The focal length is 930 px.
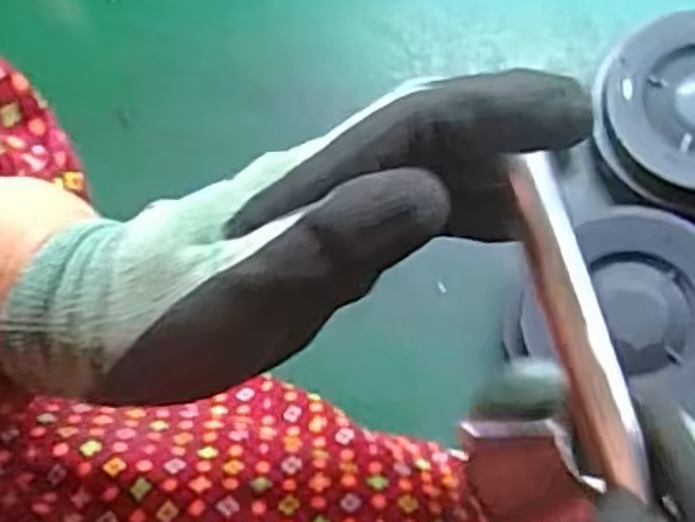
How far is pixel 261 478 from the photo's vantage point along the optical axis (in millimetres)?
361

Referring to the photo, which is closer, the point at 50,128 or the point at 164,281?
the point at 164,281

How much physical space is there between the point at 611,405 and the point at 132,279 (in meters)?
0.147

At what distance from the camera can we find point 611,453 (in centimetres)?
28.1

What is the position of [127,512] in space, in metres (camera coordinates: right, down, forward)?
(-0.079, 0.092, 0.353)

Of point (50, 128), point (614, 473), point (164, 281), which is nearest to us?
point (164, 281)

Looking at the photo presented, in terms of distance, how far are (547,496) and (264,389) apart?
0.520 ft

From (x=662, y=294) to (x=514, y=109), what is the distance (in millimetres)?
234

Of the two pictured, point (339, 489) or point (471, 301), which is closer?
point (339, 489)

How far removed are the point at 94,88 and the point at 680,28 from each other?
1.145ft

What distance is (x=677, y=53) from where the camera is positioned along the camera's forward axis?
49.8 cm

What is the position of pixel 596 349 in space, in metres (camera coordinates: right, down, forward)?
(0.079, 0.028, 0.287)

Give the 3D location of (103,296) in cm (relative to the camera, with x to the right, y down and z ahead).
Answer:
(-6.5, 1.0, 26.5)

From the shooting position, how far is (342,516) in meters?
0.343

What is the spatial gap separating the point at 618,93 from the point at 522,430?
0.257 m

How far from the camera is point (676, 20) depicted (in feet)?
1.674

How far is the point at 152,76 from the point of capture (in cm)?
59.7

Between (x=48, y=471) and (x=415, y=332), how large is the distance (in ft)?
0.661

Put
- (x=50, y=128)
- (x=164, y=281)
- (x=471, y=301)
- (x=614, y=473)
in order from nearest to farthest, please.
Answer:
(x=164, y=281)
(x=614, y=473)
(x=50, y=128)
(x=471, y=301)

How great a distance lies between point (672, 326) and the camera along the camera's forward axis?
0.454 meters

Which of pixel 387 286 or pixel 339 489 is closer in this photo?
pixel 339 489

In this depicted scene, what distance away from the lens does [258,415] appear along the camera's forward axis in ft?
1.349

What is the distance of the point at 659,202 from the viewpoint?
0.473 m
